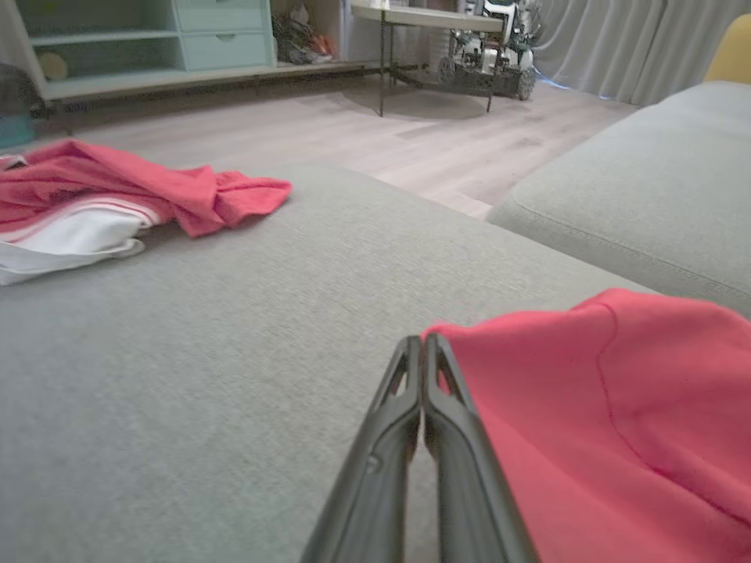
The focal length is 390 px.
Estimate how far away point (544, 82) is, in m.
3.235
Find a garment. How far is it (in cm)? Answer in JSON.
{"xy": [52, 208], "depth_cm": 29.8}
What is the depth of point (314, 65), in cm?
212.2
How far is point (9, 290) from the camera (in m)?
0.261
